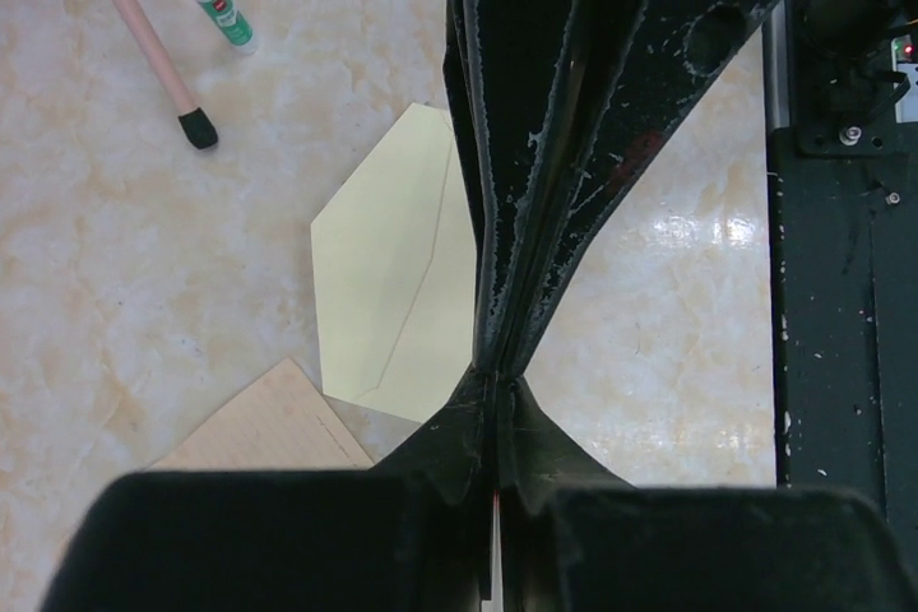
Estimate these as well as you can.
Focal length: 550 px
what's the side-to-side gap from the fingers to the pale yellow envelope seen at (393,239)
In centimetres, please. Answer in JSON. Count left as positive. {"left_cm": 7.2}
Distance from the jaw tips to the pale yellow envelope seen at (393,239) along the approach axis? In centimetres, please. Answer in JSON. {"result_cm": 20.7}
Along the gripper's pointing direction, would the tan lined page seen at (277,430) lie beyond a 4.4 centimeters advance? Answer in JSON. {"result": true}
